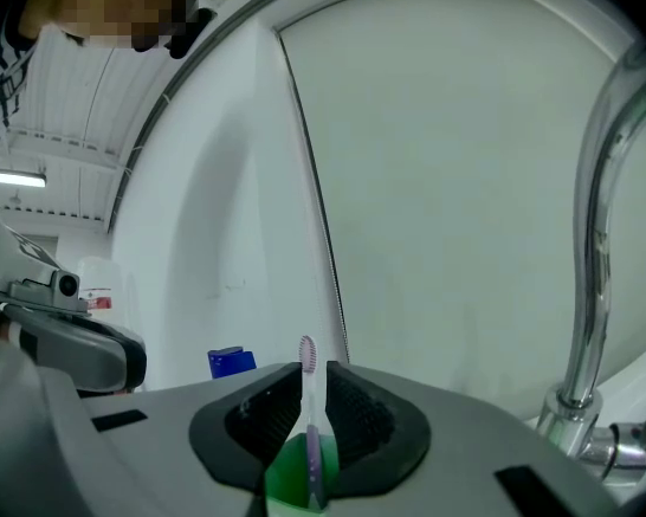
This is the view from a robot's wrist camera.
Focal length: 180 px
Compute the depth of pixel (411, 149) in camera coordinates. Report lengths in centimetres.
~29.4cm.
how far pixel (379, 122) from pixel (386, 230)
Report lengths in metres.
~0.241m.
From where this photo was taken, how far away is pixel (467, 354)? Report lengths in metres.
~0.213m.
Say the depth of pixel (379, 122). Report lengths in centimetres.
~32.6cm.
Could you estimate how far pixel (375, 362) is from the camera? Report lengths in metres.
~0.268m.
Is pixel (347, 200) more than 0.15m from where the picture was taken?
Yes.
